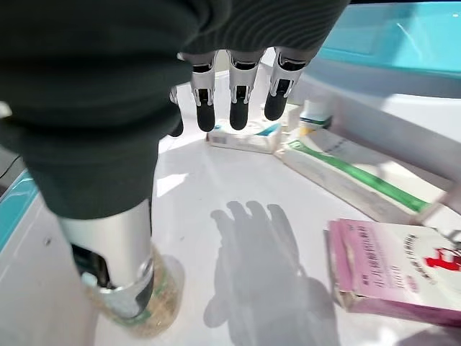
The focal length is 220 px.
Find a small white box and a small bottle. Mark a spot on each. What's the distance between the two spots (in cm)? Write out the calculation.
Small white box: pixel (260, 137), depth ≈ 36.4 cm
Small bottle: pixel (315, 117), depth ≈ 35.4 cm
Offset across the image ≈ 9.2 cm
Depth offset = 36.4 - 35.4 = 1.0 cm
Distance = sqrt(offset across the image^2 + depth offset^2) = sqrt(9.2^2 + 1.0^2) = 9.3 cm
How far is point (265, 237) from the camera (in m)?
0.244
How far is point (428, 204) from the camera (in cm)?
20.8
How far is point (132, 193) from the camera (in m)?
0.063
